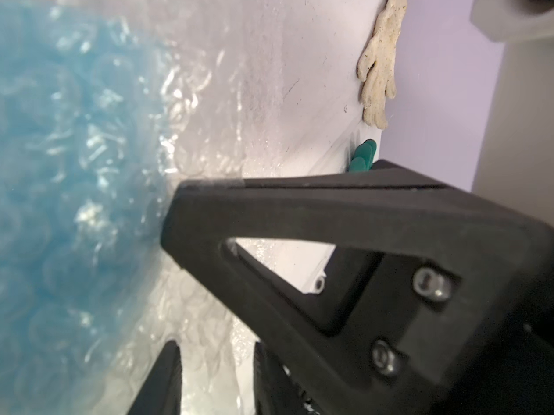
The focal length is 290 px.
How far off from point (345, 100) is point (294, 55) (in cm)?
14.1

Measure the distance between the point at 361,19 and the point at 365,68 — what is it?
5.9 cm

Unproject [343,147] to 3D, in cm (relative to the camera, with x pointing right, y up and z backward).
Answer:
(8.4, 7.6, -40.8)

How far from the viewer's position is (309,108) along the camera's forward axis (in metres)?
0.31

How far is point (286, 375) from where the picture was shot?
0.292 feet

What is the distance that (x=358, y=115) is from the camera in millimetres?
440

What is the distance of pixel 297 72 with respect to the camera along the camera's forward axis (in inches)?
10.82

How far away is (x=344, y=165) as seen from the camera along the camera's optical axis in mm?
423

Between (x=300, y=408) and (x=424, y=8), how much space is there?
2.354 ft

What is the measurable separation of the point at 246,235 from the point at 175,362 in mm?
39

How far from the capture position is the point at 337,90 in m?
0.36

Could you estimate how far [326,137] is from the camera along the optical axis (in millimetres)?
354

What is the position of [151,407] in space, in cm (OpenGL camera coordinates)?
(-2.8, -4.2, -6.4)

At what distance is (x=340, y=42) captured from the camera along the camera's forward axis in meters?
0.34

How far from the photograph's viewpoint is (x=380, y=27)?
17.51 inches

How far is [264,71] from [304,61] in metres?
0.07

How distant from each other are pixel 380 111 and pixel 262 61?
12.96 inches

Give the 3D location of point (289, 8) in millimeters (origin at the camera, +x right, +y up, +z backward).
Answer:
(9, 158, -248)
